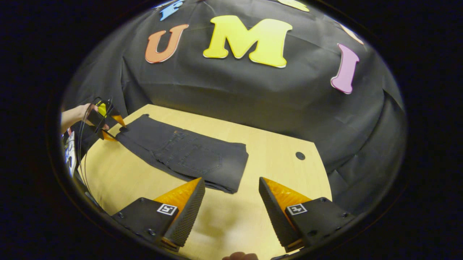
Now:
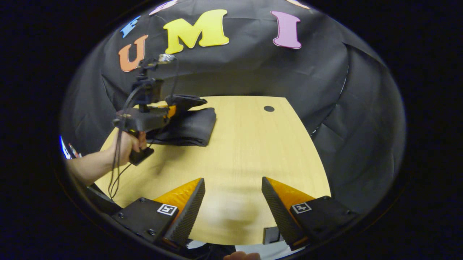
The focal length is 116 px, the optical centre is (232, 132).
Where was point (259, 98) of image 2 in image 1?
[291, 140]
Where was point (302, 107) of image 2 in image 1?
[326, 156]
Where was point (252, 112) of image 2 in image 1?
[283, 157]
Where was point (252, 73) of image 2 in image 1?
[295, 111]
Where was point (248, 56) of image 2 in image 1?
[299, 91]
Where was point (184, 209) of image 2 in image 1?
on the gripper
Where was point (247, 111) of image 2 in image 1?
[280, 154]
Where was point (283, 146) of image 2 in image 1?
hidden
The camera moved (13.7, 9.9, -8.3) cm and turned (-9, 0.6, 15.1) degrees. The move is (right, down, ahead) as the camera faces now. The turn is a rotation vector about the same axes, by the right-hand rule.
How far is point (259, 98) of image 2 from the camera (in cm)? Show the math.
In image 1: (291, 140)
Lens distortion: too large to triangulate
Estimated depth ≈ 64.1 cm
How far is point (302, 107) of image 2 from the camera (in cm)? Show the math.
In image 1: (326, 156)
Lens distortion: too large to triangulate
Estimated depth ≈ 65.1 cm
